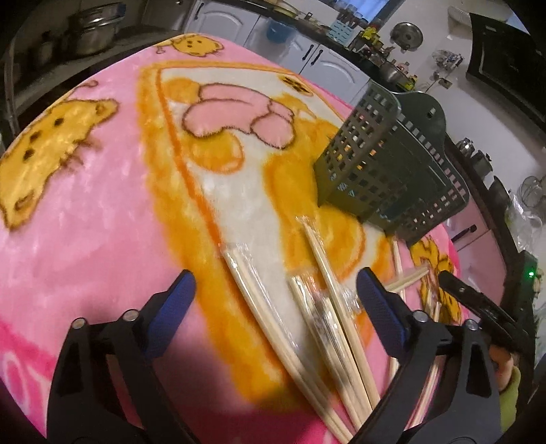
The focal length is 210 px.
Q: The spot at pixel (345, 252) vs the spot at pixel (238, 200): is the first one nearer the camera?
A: No
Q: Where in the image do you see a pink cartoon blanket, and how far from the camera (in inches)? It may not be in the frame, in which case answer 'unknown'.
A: (102, 212), 4.0 inches
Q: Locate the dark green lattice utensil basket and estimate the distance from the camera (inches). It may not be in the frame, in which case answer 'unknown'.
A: (386, 164), 6.3 inches
